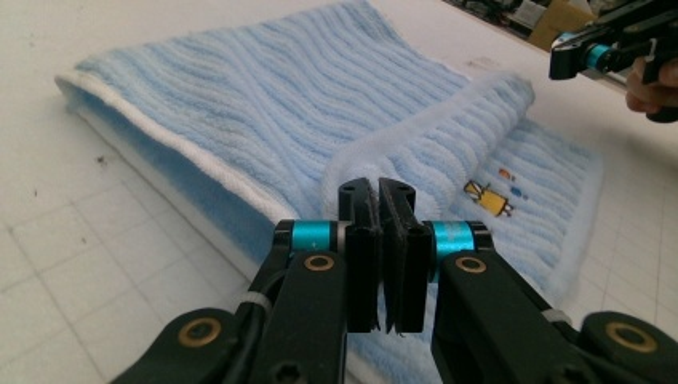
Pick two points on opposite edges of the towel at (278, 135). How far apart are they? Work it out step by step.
Actual size: about 34.3 cm
Edge pixels: (85, 118), (599, 164)
Size in pixels = sqrt((599 - 85)^2 + (164 - 118)^2) = 516 px
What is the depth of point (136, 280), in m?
0.12
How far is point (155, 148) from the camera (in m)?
0.16
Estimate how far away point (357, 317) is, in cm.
8.2
